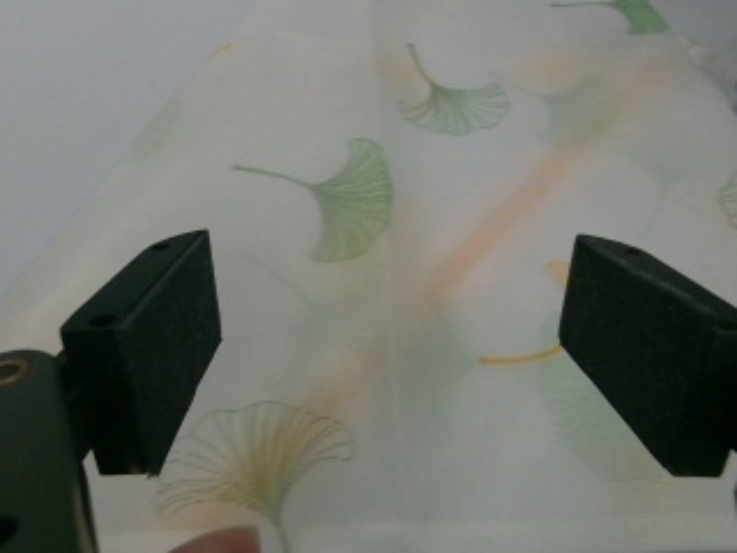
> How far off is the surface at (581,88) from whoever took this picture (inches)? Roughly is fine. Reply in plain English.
I'd estimate 10 inches.
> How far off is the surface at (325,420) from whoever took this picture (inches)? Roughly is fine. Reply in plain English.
I'd estimate 6 inches.
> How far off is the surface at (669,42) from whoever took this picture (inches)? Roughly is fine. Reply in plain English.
I'd estimate 10 inches.
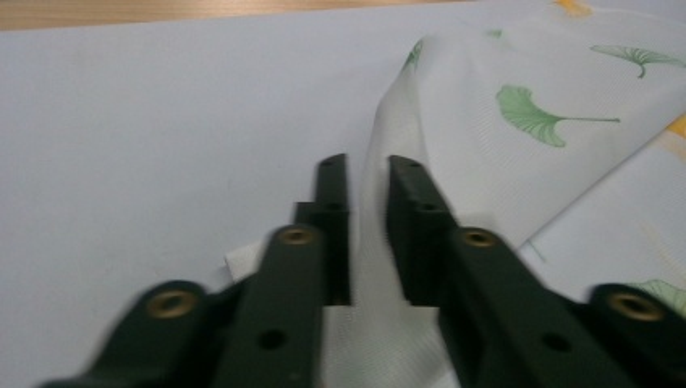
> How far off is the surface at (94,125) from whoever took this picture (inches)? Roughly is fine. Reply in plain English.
I'd estimate 6 inches.
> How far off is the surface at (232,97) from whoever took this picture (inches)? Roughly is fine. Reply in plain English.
I'd estimate 7 inches.
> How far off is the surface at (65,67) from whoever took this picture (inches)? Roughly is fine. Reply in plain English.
I'd estimate 7 inches.
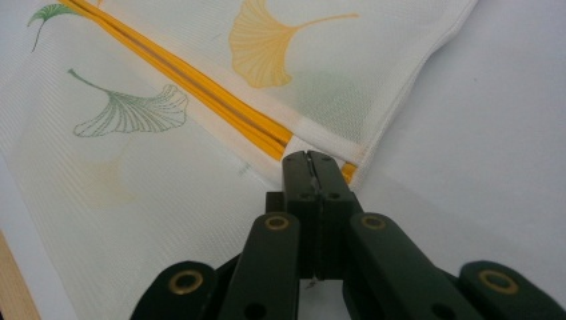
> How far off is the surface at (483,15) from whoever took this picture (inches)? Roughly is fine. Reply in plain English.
I'd estimate 5 inches.
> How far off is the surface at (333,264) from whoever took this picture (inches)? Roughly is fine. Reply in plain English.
I'd estimate 3 inches.
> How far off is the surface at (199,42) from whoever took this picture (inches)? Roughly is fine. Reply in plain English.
I'd estimate 6 inches.
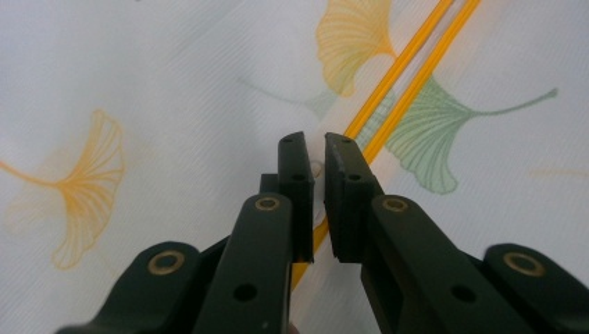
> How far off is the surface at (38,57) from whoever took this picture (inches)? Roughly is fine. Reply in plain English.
I'd estimate 5 inches.
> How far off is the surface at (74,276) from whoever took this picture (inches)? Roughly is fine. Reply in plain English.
I'd estimate 4 inches.
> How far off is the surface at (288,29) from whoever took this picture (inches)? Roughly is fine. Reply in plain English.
I'd estimate 5 inches.
